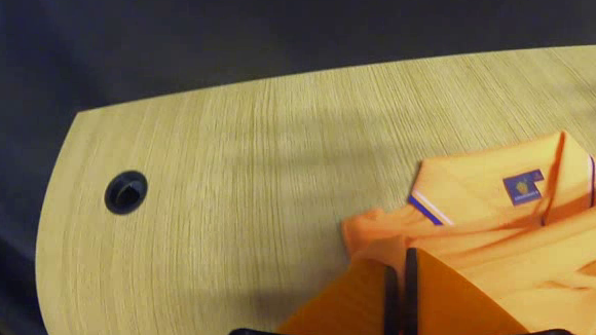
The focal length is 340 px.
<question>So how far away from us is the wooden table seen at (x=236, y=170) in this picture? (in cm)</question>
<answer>31.6 cm</answer>
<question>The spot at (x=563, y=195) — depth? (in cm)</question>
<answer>21.7 cm</answer>
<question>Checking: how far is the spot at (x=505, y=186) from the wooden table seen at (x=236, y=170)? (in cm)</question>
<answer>24.7 cm</answer>
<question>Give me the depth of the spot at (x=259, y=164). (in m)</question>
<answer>0.315 m</answer>
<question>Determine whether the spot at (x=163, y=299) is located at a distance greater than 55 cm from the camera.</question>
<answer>no</answer>
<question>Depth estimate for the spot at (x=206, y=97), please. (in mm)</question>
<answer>371 mm</answer>
